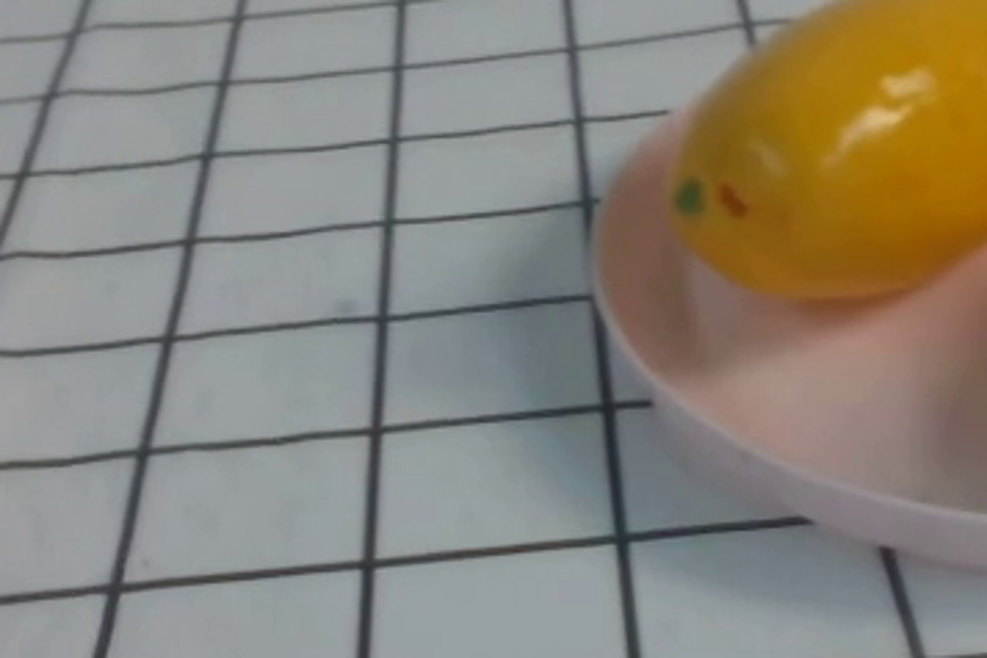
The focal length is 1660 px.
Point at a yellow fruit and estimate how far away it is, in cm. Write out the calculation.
Location: (910, 114)
Edge pixels: (821, 9), (977, 243)
Apparent span = √((977 − 821)² + (243 − 9)²) = 281 px
Actual span ≈ 5.5 cm
Depth = focal length × actual span / apparent span = 1660 × 5.5 / 281 = 32.5 cm
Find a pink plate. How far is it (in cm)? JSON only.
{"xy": [910, 424], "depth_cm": 32.9}
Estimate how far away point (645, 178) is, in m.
0.375
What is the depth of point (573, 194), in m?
0.409
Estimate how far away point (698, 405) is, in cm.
33.7
